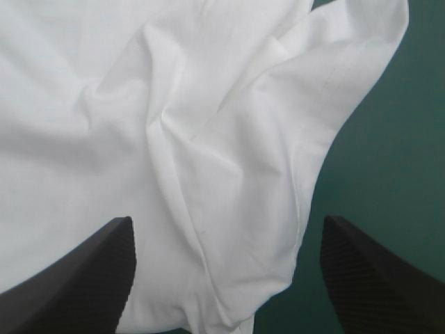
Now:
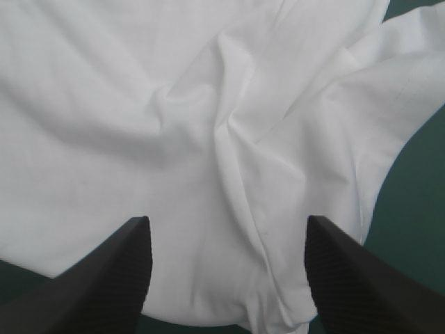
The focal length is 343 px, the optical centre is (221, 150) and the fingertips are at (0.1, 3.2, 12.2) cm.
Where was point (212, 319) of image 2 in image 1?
[152, 324]
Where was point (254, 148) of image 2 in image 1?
[189, 145]
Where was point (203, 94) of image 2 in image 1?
[133, 90]
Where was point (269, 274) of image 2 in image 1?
[207, 274]
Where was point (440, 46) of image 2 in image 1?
[366, 33]
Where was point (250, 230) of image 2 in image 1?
[188, 230]
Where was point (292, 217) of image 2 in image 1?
[229, 213]
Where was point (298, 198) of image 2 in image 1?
[235, 193]
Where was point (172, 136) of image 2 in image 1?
[102, 136]
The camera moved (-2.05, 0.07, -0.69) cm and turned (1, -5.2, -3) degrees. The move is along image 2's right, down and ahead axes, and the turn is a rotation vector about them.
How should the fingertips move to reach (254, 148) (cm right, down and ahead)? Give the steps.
In image 1: (189, 145)
Lens distortion: small
Without the rotation = (189, 145) rotated by (-1, 5.2, 3) degrees = (220, 150)
Shift in x = 220 − 254 = -34 px
Pixels from centre = 220 − 221 = -1 px
Depth = (focal length × move right − pixels from centre × move ahead) ÷ shift = (343 × (-2.05) − (-1) × (-0.69)) ÷ (-34) = (-703.15 − 0.69) ÷ (-34) = -703.84 ÷ (-34) = 20.7 cm
Right of the camera = (x − centre x) × depth ÷ focal length = (254 − 221) × 20.7 ÷ 343 = 2.0 cm
Down from the camera = (y − centre y) × depth ÷ focal length = (148 − 150) × 20.7 ÷ 343 = -0.1 cm
Offset = (right, down, depth) − fingertips = (2.0, -0.1, 20.7) − (0.1, 3.2, 12.2) = (1.9, -3.3, 8.5) cm
Between the fingers? no
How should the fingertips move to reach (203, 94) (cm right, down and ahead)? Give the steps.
In image 1: (133, 90)
Lens distortion: small
Without the rotation = (133, 90) rotated by (-1, 5.2, 3) degrees = (169, 94)
Shift in x = 169 − 203 = -34 px
Pixels from centre = 169 − 221 = -52 px
Depth = (focal length × move right − pixels from centre × move ahead) ÷ shift = (343 × (-2.05) − (-52) × (-0.69)) ÷ (-34) = (-703.15 − 35.88) ÷ (-34) = -739.03 ÷ (-34) = 21.7 cm
Right of the camera = (x − centre x) × depth ÷ focal length = (203 − 221) × 21.7 ÷ 343 = -1.1 cm
Down from the camera = (y − centre y) × depth ÷ focal length = (94 − 150) × 21.7 ÷ 343 = -3.5 cm
Offset = (right, down, depth) − fingertips = (-1.1, -3.5, 21.7) − (0.1, 3.2, 12.2) = (-1.2, -6.7, 9.5) cm
Between the fingers? no
